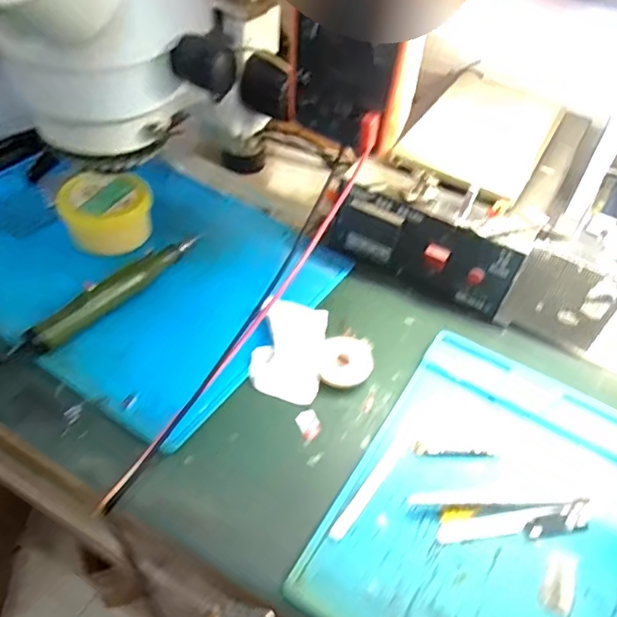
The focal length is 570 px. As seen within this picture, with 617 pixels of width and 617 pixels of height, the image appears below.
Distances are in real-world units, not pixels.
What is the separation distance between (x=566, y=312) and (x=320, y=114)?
25.3 cm

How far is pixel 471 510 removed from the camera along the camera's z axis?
1.208 ft

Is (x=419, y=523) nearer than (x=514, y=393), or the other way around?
(x=419, y=523)

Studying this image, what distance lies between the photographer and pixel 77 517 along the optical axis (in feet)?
1.490

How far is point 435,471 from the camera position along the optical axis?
385mm

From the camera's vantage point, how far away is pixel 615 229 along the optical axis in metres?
0.584

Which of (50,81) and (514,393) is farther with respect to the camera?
(514,393)

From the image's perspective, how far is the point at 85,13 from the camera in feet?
0.979

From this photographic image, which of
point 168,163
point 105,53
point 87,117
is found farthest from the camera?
point 168,163

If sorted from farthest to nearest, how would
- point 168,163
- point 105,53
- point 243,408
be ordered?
point 168,163, point 243,408, point 105,53

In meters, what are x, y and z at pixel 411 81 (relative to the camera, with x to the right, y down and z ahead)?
(0.069, -0.151, 0.382)

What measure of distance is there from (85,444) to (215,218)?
0.243 meters

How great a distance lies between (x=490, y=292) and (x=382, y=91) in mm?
190

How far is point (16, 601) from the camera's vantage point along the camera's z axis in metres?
0.963

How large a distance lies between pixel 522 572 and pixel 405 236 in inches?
10.46

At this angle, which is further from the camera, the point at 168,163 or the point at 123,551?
the point at 168,163

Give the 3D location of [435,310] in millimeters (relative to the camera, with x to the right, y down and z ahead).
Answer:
(112, 2, 501)

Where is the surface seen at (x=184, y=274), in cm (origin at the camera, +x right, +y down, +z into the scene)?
(-10.6, -2.9, 48.9)

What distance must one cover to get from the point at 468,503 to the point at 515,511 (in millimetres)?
31

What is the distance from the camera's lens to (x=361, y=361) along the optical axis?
0.444 metres

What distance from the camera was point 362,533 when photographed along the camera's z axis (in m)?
0.355

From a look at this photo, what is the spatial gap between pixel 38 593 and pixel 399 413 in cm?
86.6

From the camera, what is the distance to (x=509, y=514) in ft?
1.202
